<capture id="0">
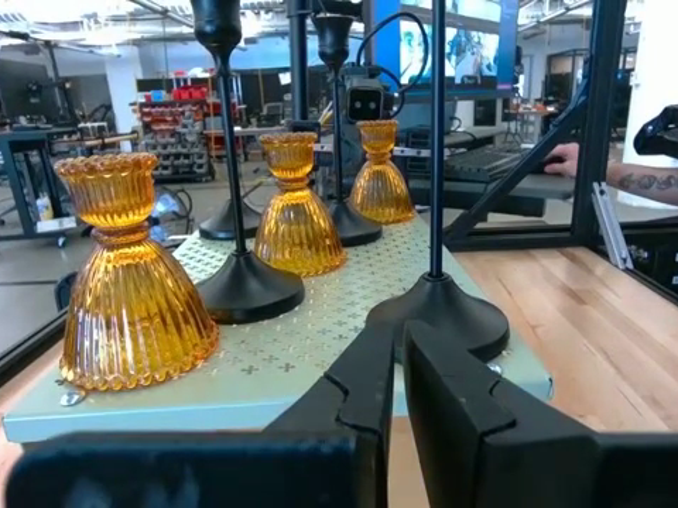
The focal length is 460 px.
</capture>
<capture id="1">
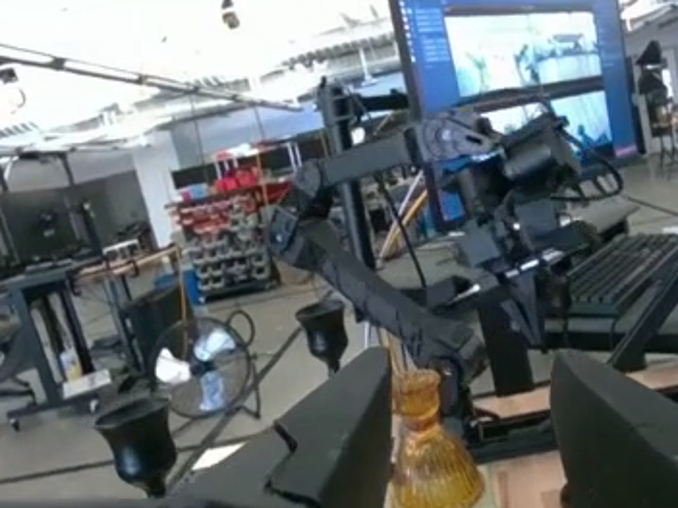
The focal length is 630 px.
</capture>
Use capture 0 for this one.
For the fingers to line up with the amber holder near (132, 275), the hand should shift 0.115 m left.
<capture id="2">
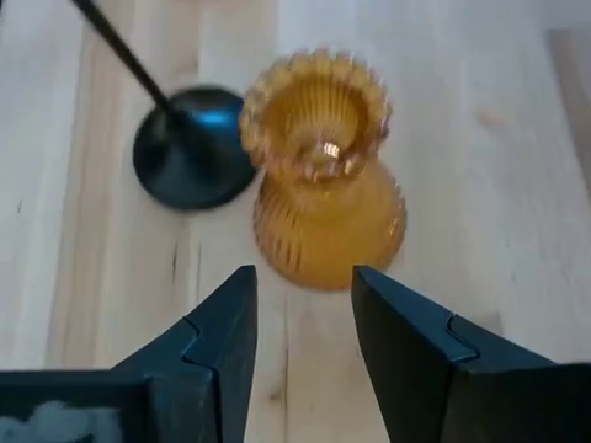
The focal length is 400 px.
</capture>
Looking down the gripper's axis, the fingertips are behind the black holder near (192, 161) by 0.092 m.
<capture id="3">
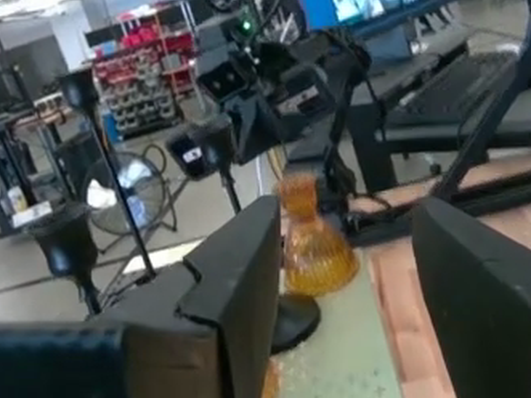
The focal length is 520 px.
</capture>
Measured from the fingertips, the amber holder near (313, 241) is 0.350 m away.
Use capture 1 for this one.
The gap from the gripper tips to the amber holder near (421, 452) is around 0.353 m.
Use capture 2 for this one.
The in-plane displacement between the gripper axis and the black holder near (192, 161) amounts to 0.050 m left and 0.015 m up.
